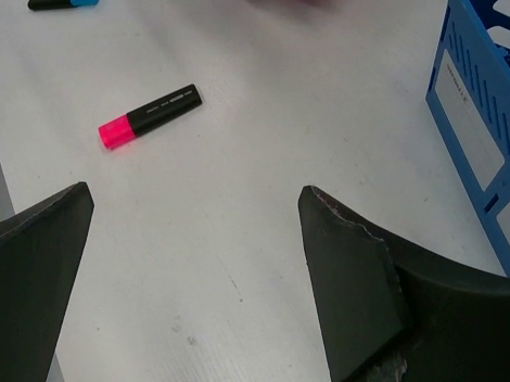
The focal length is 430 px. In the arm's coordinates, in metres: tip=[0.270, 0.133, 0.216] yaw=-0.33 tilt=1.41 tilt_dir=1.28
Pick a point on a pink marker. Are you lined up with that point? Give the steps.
Pink marker: pixel (150, 114)
Spot straight below the gripper: (274, 299)
Error right in the picture ≈ -0.105 m
Error up in the picture ≈ 0.172 m
Picture right, in the arm's axes = (cos(yaw), sin(yaw)) = (cos(-0.33), sin(-0.33)) = (0.946, -0.324)
Picture up, in the arm's axes = (-sin(yaw), cos(yaw)) = (0.324, 0.946)
Move = error right × picture right + error up × picture up = -0.105 × (0.946, -0.324) + 0.172 × (0.324, 0.946) = (-0.044, 0.197) m
Target = tip + move = (0.270, 0.133) + (-0.044, 0.197) = (0.226, 0.330) m
Distance to move = √((-0.044)² + 0.197²) = 0.202 m
Lined up (within 0.02 m)? 0.202 ≥ 0.02, so no
